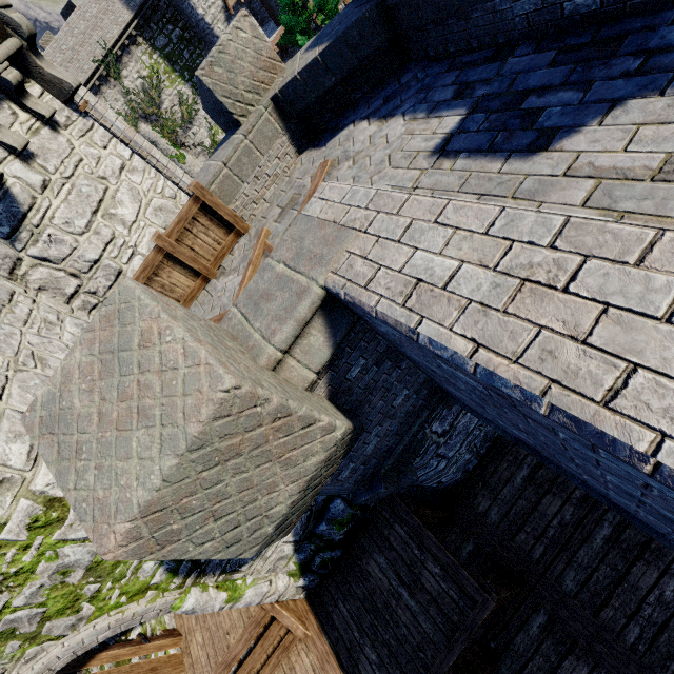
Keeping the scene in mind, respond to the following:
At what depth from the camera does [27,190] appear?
5.95 meters

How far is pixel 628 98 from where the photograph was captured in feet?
9.68

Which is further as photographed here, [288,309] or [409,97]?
[409,97]

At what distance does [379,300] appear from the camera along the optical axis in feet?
7.43

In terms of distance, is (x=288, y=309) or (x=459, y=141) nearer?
(x=288, y=309)

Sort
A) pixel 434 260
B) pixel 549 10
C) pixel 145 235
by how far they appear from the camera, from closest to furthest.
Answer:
pixel 434 260
pixel 549 10
pixel 145 235

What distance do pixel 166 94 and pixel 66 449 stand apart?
3779cm

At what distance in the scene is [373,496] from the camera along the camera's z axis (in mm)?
4371

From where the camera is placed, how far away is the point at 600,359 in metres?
1.38

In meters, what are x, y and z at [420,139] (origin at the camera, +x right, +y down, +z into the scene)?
(1.12, -2.64, 4.50)

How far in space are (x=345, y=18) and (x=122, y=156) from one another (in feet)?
18.5

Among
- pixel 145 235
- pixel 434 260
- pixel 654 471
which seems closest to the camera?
pixel 654 471

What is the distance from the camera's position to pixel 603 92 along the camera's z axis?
3.12 meters

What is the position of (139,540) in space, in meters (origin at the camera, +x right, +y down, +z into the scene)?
(-1.22, 1.26, 2.08)

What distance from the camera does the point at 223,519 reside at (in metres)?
2.42

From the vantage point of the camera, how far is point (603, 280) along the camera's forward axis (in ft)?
4.93

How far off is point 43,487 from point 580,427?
4.70 meters

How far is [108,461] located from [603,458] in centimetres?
272

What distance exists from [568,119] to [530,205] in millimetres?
1013

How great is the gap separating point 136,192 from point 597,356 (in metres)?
9.13

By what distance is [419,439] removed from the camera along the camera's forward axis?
5621mm

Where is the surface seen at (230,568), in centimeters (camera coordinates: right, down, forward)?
(-178, 385, 561)

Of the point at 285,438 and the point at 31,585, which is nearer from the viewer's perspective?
the point at 285,438
